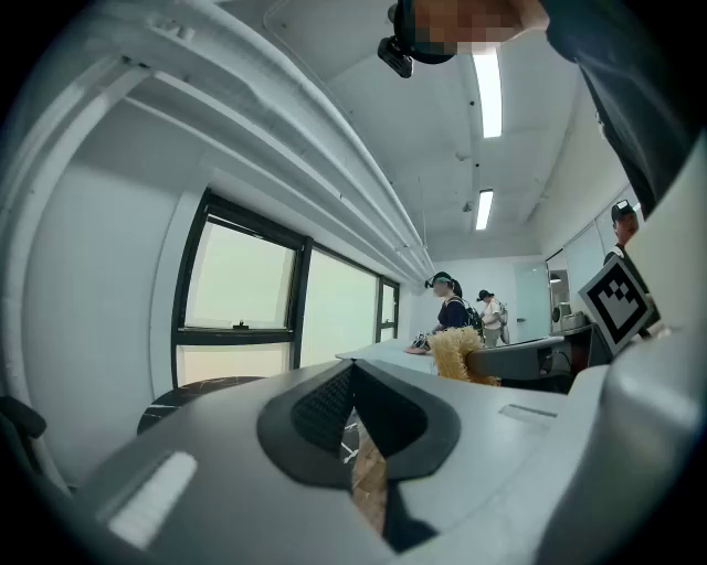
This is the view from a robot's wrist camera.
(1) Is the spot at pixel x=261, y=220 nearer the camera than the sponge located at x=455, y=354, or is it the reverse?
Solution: Closer: the sponge located at x=455, y=354
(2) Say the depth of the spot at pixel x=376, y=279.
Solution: The camera is 288.9 cm from the spot at pixel x=376, y=279.
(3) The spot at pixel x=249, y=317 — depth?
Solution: The depth is 112.2 cm.
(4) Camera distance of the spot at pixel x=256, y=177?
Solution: It's 82.4 cm away.
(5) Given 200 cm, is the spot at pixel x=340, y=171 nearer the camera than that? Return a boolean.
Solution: true
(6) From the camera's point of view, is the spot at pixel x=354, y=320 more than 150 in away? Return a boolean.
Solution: false
